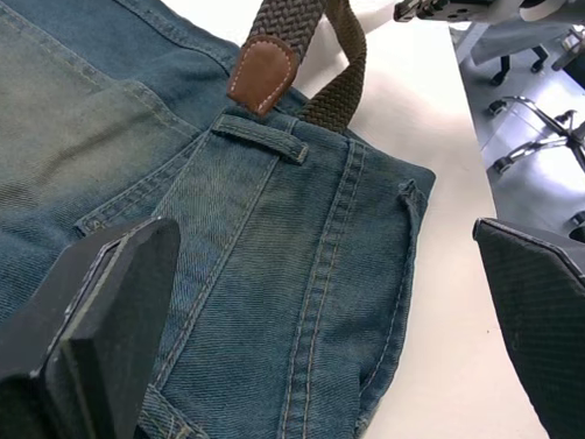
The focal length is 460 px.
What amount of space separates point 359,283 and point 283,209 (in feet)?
0.179

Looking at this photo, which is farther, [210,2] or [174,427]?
[210,2]

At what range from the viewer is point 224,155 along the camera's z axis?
249 millimetres

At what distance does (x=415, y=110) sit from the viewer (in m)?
0.331

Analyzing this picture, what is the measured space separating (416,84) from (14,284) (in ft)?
0.981

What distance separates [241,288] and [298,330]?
0.102 ft

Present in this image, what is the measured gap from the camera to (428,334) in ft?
0.736

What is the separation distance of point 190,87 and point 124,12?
81 mm

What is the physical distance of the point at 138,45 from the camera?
282 mm

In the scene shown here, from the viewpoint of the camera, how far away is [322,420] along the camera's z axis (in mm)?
181

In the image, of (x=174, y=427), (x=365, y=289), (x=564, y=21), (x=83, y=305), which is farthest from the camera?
(x=564, y=21)

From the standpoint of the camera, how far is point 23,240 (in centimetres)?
18.5

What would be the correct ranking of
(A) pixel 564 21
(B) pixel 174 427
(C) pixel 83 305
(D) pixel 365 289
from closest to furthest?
1. (C) pixel 83 305
2. (B) pixel 174 427
3. (D) pixel 365 289
4. (A) pixel 564 21

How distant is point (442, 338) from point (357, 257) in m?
0.057

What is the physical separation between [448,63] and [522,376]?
1.174ft

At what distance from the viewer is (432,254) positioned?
25.4cm

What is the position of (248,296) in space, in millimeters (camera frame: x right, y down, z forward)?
(-19, 34, 204)

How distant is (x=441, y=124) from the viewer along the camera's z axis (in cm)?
32.9

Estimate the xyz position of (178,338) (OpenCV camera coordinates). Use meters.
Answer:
(-0.044, 0.046, 0.181)

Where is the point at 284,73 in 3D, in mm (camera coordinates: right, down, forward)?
(-5, -85, 269)

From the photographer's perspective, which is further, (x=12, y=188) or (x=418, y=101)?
(x=418, y=101)

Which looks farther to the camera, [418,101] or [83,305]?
[418,101]

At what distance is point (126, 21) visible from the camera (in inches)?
11.50
